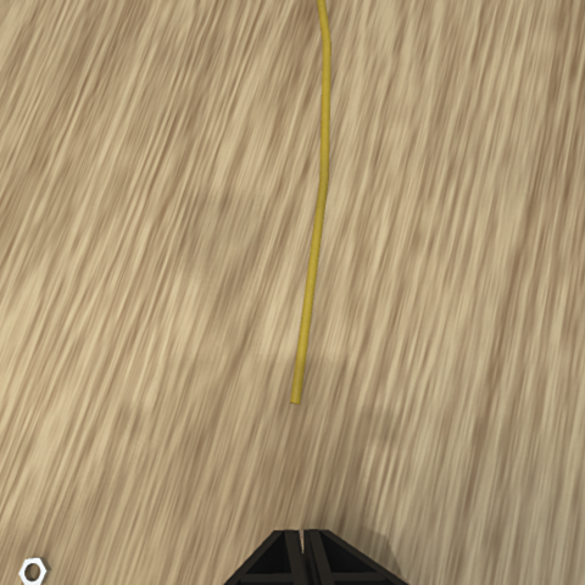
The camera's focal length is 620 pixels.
In the wrist camera frame, the gripper points at point x=299, y=291 by going up.
The left/right displacement of the nut at x=27, y=570 relative to the tool tip is 89 mm to the left.
The camera sees the nut at x=27, y=570 at a depth of 240 mm.
